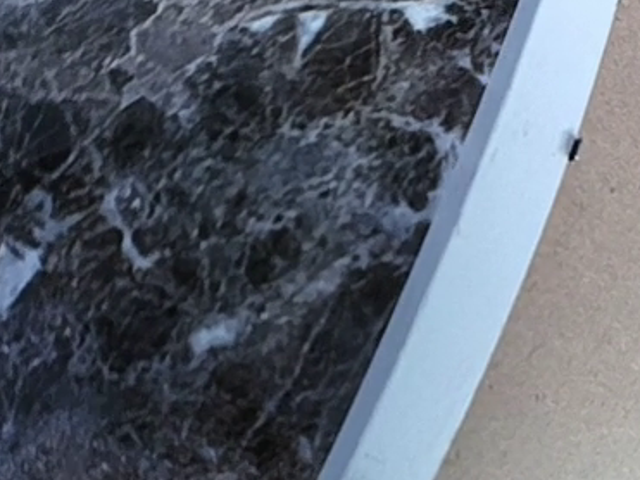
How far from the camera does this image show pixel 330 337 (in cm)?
10.7

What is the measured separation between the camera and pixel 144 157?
0.103m

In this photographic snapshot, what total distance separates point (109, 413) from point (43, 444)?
0.016m

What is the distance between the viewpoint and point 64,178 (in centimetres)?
10.2

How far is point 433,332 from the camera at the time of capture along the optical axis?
0.099 metres

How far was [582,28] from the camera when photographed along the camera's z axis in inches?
4.03

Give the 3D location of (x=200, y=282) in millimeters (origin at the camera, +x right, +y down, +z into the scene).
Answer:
(-21, 8, 105)

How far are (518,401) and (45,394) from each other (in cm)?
8.9

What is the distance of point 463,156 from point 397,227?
0.71 inches

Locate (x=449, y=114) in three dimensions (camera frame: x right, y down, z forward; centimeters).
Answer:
(2.4, -2.4, 10.9)

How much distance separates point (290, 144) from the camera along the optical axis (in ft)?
0.347

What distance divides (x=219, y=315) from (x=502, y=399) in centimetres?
5.4

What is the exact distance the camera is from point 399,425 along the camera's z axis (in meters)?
0.097

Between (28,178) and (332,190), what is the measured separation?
57 millimetres

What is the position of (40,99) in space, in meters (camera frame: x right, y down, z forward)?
(-0.053, -0.027, 0.101)

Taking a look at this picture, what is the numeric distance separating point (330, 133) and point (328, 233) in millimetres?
18

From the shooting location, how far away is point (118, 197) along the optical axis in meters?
0.103

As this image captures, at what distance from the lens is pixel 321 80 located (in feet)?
0.349
